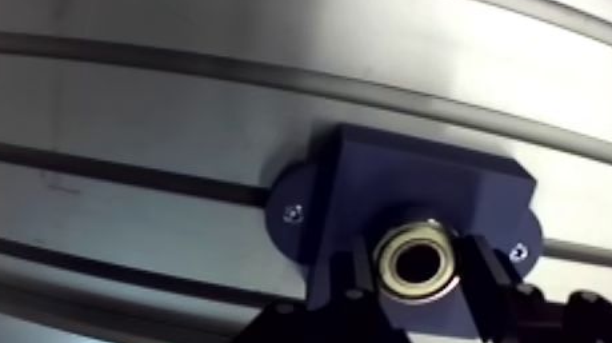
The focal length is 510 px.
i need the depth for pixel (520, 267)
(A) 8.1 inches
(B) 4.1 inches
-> A
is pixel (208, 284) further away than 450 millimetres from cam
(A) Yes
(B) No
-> B
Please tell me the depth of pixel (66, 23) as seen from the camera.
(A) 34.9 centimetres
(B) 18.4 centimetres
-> B
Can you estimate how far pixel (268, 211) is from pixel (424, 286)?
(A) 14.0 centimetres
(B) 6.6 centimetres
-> B
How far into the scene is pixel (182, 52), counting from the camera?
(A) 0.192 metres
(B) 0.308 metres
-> A
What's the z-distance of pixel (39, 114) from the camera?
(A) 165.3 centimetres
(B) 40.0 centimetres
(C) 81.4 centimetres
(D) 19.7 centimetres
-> D
